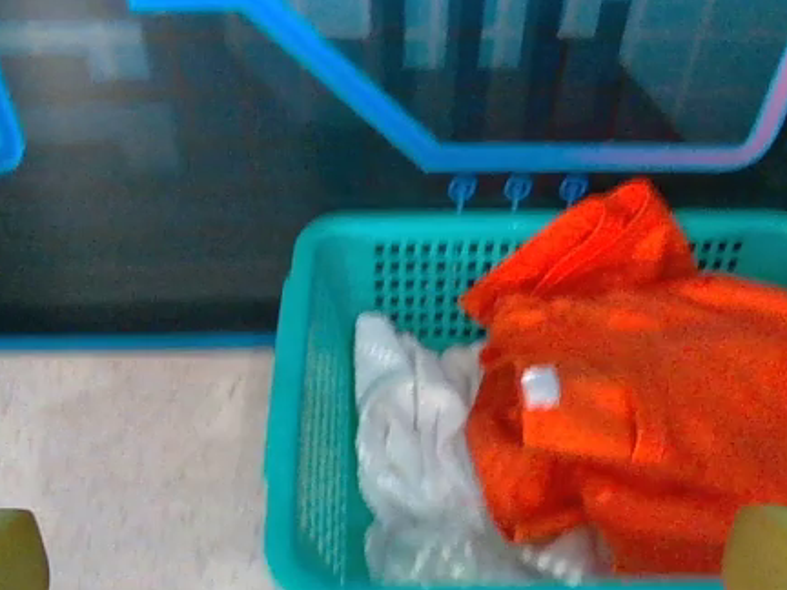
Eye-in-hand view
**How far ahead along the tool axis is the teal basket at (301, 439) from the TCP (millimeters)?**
213 mm.

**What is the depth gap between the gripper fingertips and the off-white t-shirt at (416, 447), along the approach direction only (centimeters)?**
28 cm.

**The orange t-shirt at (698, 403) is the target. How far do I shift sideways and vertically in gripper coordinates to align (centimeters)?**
Right by 17 cm, down by 15 cm.

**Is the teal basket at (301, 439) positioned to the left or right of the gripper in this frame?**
Left.

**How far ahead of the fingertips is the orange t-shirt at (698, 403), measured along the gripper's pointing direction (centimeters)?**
23 cm.

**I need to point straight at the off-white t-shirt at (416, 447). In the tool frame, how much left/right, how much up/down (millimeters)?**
Right by 24 mm, down by 214 mm.

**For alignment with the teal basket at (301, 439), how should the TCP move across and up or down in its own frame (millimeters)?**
Left by 38 mm, down by 155 mm.

